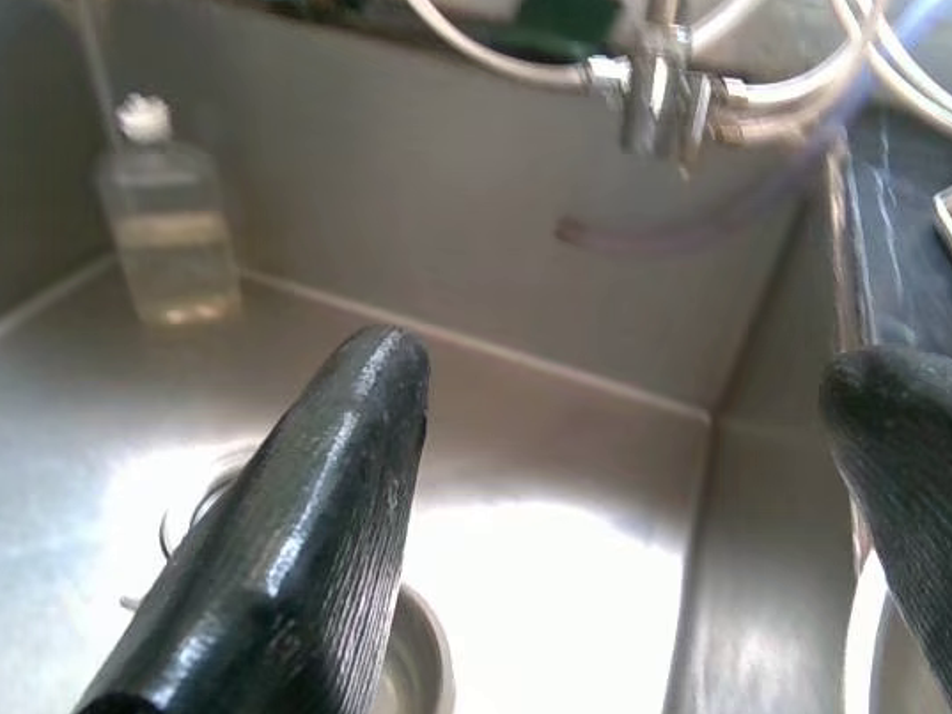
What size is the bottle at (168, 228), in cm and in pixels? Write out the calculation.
Real size ≈ 17.1 cm
Edge pixels: (135, 94), (192, 321)
Size in pixels = √((192 − 135)² + (321 − 94)²) = 234 px
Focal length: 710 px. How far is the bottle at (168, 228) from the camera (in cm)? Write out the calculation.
Depth = focal length × real size ÷ size in pixels = 710 × 17.1 ÷ 234 = 51.9 cm
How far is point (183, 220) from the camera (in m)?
0.50
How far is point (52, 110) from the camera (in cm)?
50.1
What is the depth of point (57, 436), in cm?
45.4
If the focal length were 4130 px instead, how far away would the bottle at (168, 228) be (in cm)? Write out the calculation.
Depth = focal length × real size ÷ size in pixels = 4130 × 17.1 ÷ 234 = 301.8 cm
